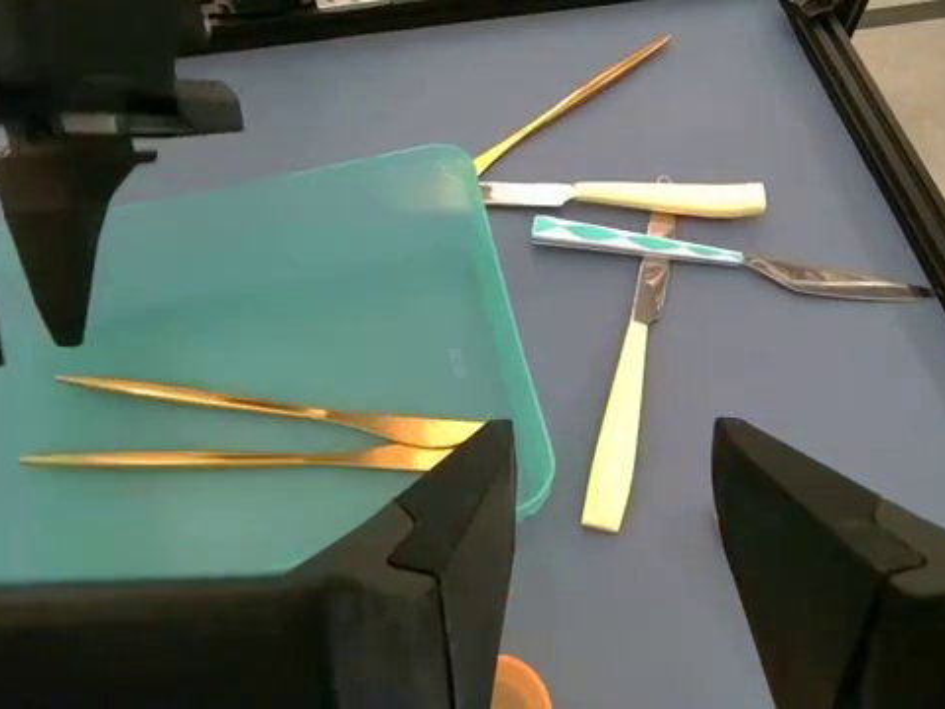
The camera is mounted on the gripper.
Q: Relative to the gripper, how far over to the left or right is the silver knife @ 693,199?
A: Right by 6.8 cm
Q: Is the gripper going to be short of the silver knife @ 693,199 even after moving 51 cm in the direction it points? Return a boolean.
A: False
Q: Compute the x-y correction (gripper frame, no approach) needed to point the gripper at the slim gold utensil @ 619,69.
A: Right by 3.0 cm, then up by 8.6 cm
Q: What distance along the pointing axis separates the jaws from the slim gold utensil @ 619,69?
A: 37.9 cm
